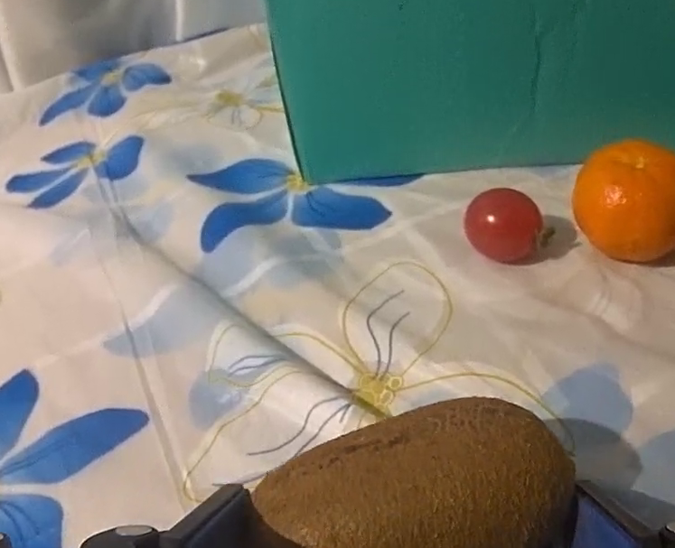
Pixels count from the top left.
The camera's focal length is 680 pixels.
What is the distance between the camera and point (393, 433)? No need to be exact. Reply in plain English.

Estimated at 5 inches.

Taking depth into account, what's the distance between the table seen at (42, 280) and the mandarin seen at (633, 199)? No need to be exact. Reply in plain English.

Looks like 10 inches.

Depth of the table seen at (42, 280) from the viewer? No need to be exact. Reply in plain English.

That's 11 inches.

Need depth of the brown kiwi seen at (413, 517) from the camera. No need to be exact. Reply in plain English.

About 5 inches from the camera.

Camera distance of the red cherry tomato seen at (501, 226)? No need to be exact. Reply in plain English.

9 inches from the camera.

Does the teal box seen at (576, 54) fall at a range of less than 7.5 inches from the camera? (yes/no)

No.

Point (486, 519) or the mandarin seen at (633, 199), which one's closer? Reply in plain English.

Point (486, 519) is in front.

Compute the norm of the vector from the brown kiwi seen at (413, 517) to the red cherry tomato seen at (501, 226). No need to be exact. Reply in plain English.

About 5 inches apart.

